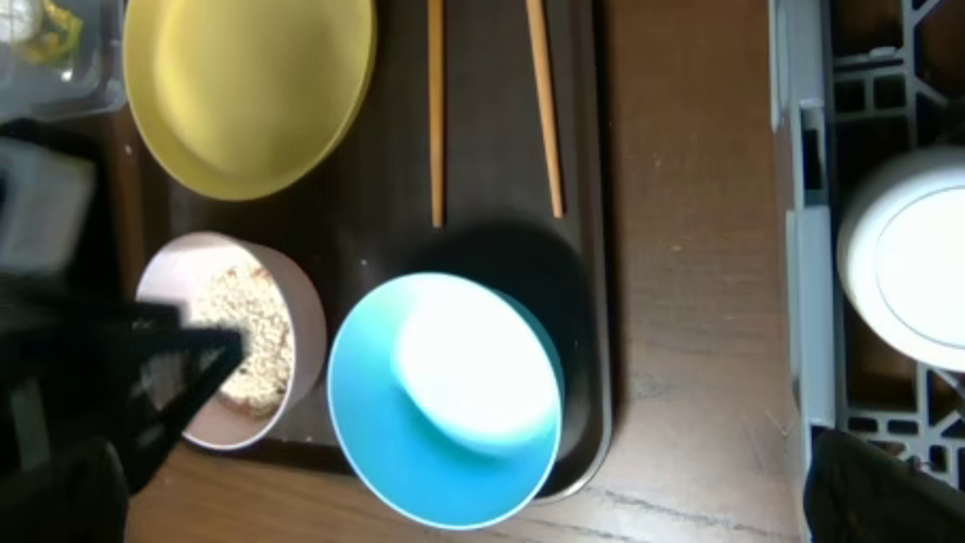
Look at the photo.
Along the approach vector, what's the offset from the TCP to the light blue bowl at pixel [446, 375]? Estimated 0.230 metres.
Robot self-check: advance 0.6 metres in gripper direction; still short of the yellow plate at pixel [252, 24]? No
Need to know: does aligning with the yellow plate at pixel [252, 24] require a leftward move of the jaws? Yes
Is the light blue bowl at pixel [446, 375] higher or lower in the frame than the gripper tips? The light blue bowl at pixel [446, 375] is higher in the frame.
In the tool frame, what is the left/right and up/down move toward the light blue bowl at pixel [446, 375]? Move 0.004 metres to the left and 0.144 metres down.
